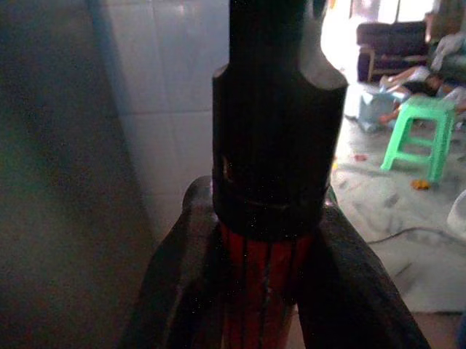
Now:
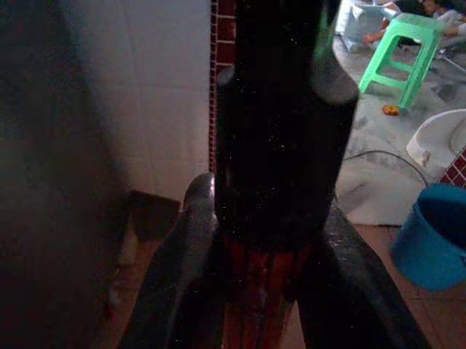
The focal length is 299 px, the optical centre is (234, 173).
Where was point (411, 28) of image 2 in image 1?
[423, 107]
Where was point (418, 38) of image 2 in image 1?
[432, 115]
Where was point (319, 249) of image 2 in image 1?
on the gripper
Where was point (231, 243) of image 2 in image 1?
on the gripper
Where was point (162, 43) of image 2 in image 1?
[206, 161]
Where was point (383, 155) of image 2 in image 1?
[423, 233]
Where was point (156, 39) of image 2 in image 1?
[201, 158]
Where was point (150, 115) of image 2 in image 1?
hidden
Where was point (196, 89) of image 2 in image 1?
hidden
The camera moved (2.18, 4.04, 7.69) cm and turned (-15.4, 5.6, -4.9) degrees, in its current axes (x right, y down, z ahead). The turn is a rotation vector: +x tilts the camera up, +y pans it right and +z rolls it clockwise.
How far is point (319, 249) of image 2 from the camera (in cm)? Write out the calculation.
Match in image 1: it moves with the camera, so can't triangulate
Depth: about 6.4 cm
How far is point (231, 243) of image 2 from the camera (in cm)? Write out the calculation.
Match in image 1: it moves with the camera, so can't triangulate
Depth: about 6.3 cm
